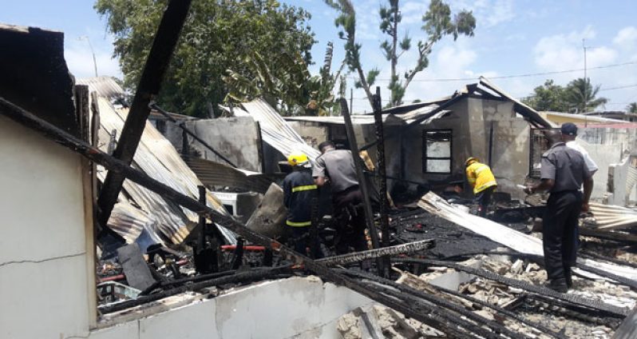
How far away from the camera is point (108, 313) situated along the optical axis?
2.65 m

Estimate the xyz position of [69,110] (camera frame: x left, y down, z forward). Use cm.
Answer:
(118, -28, 224)

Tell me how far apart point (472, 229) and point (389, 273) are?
130 inches

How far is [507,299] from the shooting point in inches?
197

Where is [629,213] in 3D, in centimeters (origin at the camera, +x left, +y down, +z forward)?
(-458, 65, 696)

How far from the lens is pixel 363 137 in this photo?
11391 millimetres

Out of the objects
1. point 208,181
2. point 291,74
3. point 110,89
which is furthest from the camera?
point 291,74

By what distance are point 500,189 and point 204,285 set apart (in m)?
10.3

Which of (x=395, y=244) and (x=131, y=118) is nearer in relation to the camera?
(x=131, y=118)

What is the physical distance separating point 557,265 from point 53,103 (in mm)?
4852

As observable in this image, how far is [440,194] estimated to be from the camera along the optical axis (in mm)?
11656

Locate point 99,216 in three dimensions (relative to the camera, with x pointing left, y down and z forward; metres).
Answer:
(1.23, 0.26, 2.66)

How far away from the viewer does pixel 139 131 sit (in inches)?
92.5

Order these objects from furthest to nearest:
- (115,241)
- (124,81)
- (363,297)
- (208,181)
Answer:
1. (124,81)
2. (208,181)
3. (115,241)
4. (363,297)

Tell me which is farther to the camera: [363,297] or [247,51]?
[247,51]

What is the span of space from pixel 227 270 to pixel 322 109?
37.3 feet

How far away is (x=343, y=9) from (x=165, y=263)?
19.5m

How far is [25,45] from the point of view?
2053mm

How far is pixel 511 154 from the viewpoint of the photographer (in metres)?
11.8

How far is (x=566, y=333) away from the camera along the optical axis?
14.4ft

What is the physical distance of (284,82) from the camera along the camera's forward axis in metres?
14.4

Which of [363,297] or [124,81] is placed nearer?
[363,297]

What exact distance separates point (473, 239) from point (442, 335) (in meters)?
3.37
